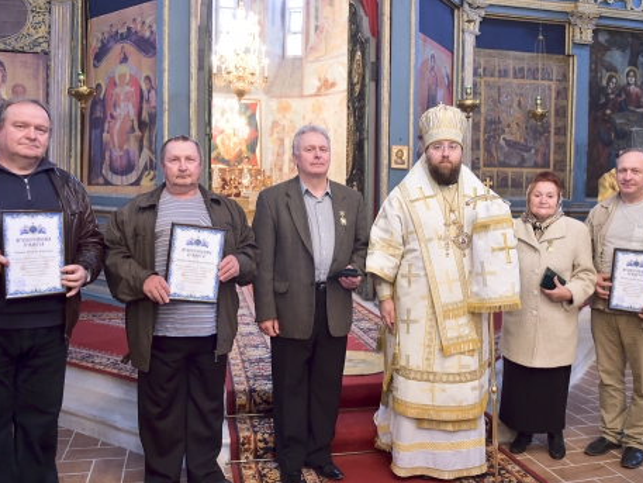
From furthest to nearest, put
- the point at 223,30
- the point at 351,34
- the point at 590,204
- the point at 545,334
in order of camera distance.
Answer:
the point at 223,30 → the point at 590,204 → the point at 351,34 → the point at 545,334

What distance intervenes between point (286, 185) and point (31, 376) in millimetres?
1654

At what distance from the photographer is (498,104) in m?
11.5

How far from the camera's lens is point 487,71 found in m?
11.4

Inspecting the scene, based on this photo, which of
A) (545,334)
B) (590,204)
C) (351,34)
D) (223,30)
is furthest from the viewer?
(223,30)

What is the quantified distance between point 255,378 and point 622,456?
2589 millimetres

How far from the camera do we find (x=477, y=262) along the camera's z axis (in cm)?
388

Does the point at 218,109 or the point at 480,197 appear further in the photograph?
the point at 218,109

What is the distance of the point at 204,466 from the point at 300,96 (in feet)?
51.7

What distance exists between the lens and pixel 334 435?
4209mm

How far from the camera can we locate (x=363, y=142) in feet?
27.8

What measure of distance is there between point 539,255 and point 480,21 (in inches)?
311

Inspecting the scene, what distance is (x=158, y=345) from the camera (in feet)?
11.6

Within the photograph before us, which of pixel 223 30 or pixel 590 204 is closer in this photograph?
pixel 590 204

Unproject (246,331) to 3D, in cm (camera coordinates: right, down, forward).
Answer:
(-78, 94, 702)

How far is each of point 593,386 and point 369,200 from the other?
3.43m

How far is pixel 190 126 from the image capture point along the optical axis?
7.98 metres

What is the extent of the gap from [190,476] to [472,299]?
192 cm

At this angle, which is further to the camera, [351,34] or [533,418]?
[351,34]

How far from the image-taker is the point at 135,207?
3490 mm

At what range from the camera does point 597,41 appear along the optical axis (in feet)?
39.7

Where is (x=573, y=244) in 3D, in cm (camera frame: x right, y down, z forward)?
(158, 2, 425)

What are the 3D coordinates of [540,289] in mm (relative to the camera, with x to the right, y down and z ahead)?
(1369, 299, 4217)
